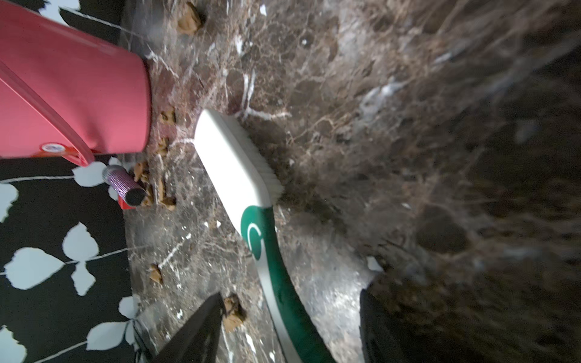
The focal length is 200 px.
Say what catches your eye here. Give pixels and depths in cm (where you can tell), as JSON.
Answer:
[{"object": "pink bucket", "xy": [79, 94], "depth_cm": 26.4}, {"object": "green handle", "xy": [280, 275]}]

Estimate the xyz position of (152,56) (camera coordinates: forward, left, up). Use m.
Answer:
(0.311, 0.208, 0.186)

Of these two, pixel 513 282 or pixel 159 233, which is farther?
pixel 159 233

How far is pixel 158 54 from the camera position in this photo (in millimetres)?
290

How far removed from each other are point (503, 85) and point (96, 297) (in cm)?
91.2

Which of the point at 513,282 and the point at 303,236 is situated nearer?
the point at 513,282

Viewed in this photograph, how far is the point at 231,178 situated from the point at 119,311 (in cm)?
80.9

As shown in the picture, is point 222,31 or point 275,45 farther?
point 222,31

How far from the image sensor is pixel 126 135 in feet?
1.069

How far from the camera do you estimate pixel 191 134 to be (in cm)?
22.7

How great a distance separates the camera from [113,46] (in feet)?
1.019

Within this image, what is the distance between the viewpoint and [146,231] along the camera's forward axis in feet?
1.399

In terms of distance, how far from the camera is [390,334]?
67 millimetres

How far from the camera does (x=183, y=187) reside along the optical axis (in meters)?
0.257

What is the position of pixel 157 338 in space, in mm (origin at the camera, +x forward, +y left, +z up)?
(428, 275, -298)

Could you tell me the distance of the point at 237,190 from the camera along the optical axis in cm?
11.7

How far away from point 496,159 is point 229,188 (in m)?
0.117

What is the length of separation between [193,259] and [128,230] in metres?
0.490
